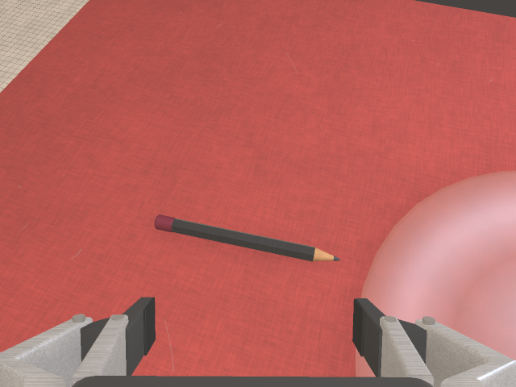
Left or right of the gripper: the spot at <184, 143>?
left
Fingertips to the pencil: how far, in inches?
~3.0 in
Compute the distance between the fingertips and the spot at <39, 217>. [inches]
~7.3 in
how much up/down does the arm need to go, in the gripper's own frame, to face the spot at <227, 146> straight on
[inches]
up: 3.4 in
Is the spot at <227, 146> on the left or right of the gripper as seen in the photo?
left
Compute the up-down displacement of the spot at <184, 143> from the gripper's pointing axis in the tool frame. [inches]
up: 3.5 in
How much further along its pointing direction must the tool tip go to reach the level of the spot at <184, 143>, in inches?
~5.2 in
Tell me the distance from the viewpoint to the spot at <227, 146>. [inches]
~11.6 in
